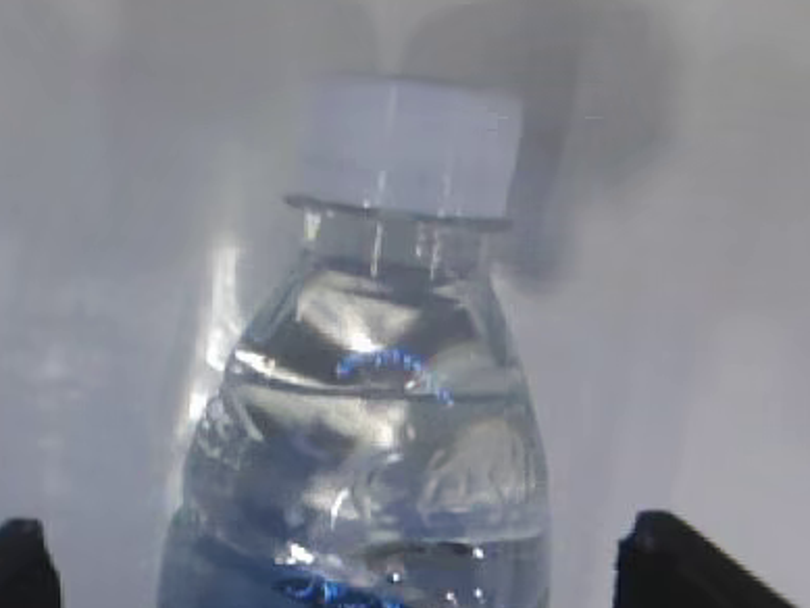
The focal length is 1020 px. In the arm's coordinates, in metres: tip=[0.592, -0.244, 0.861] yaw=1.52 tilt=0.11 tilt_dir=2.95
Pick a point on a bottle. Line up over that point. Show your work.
Bottle: at (369, 496)
Spot straight below the gripper: (327, 481)
Gap right in the picture: about 0.006 m
Gap up in the picture: about -0.003 m
Picture right, in the arm's axes = (cos(yaw), sin(yaw)) = (cos(1.52), sin(1.52)) = (0.051, 0.999)
Picture up, in the arm's axes = (-sin(yaw), cos(yaw)) = (-0.999, 0.051)
Move = gap right * picture right + gap up * picture up = 0.006 * (0.051, 0.999) + (-0.003) * (-0.999, 0.051) = (0.003, 0.006) m
New position = tip + move = (0.592, -0.244) + (0.003, 0.006) = (0.595, -0.238) m
Length of the move = sqrt(0.003^2 + 0.006^2) = 0.007 m
Lined up before the move (within 0.02 m)? 0.007 < 0.02, so yes
